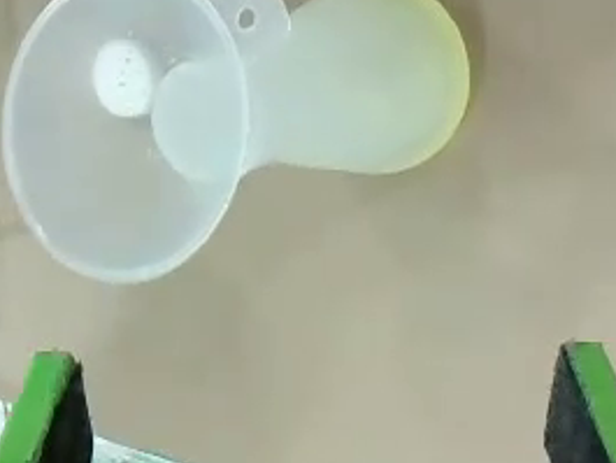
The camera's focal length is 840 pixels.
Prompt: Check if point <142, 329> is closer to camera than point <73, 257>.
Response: no

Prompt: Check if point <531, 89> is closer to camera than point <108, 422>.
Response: yes

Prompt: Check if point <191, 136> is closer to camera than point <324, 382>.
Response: yes

